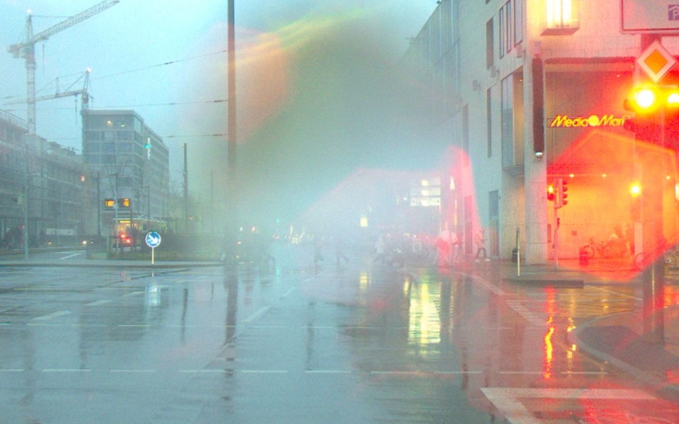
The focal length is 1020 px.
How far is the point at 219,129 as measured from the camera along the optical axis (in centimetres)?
4258

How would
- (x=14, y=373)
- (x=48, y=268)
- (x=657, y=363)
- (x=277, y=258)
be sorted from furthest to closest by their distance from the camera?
(x=277, y=258) → (x=48, y=268) → (x=657, y=363) → (x=14, y=373)

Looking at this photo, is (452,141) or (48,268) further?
(452,141)

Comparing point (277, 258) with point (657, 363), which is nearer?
point (657, 363)

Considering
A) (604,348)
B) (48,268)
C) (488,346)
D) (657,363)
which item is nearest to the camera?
(657,363)

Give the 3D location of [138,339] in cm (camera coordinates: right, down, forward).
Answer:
(-827, 497, 4197)

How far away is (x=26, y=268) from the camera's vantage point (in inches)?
1641

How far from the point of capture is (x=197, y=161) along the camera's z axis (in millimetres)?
42570

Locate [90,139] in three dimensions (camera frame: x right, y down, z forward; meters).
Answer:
(-10.16, -2.82, 41.76)

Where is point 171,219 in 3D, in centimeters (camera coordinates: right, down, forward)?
(-697, 31, 4247)

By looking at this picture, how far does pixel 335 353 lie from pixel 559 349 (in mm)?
46442

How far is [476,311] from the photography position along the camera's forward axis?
195 ft

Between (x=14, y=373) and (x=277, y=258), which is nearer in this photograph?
(x=14, y=373)

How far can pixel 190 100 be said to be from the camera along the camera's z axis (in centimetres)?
4244

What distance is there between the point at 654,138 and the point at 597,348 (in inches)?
1445

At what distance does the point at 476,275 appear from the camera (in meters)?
59.5

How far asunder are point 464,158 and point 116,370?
2596cm

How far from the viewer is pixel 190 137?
140 feet

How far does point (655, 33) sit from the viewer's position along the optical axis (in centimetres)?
1356

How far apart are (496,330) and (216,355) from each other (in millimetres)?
22102

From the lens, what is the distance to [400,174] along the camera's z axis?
5995 cm

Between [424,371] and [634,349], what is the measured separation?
46730mm

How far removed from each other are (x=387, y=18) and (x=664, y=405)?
51.7m
